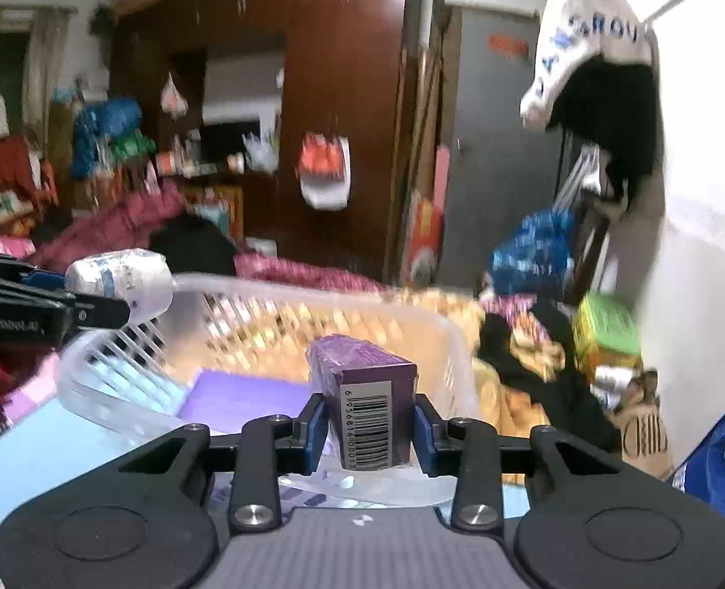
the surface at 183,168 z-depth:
9ft
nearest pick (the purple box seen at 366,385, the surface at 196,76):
the purple box seen at 366,385
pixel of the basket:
440,329
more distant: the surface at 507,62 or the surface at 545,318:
the surface at 507,62
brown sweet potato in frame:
no
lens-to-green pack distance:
3ft
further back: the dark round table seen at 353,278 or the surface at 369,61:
not found
